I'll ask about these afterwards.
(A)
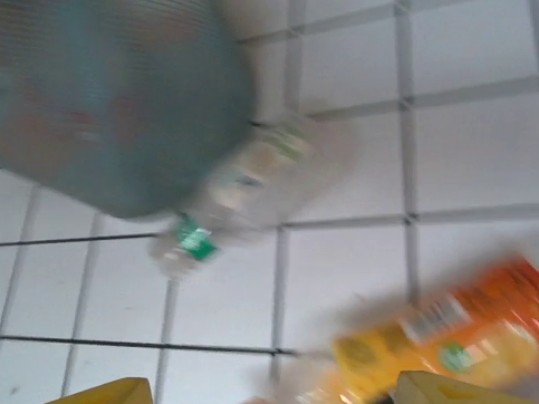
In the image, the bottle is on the right.
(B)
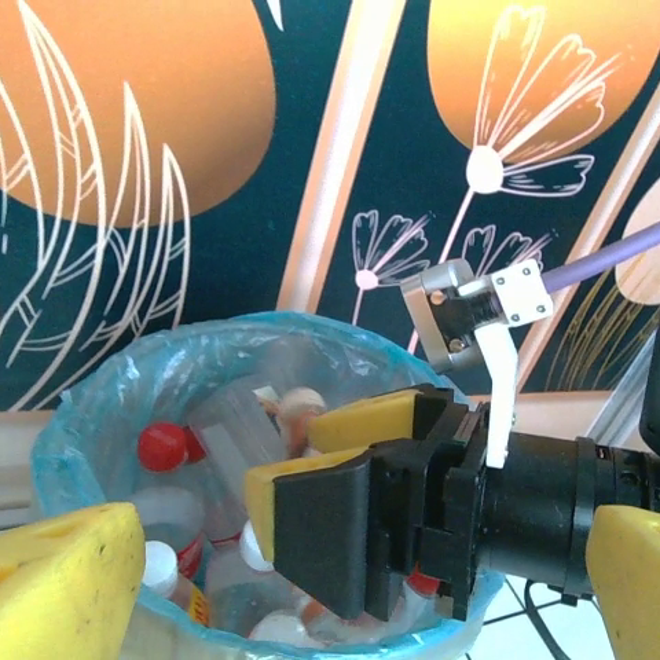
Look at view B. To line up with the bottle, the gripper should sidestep left.
